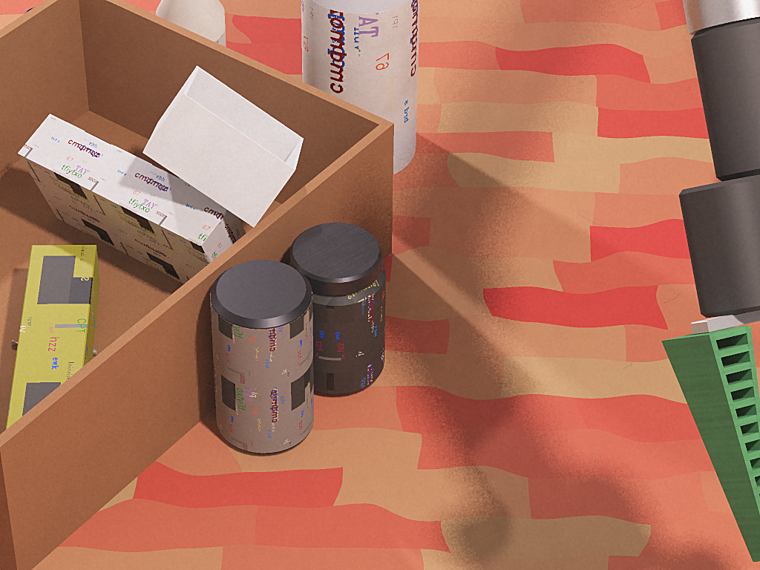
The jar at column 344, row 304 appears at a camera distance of 149 cm.
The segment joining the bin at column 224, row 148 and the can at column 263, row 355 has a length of 16 cm.
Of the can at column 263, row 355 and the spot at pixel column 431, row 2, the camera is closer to the can at column 263, row 355.
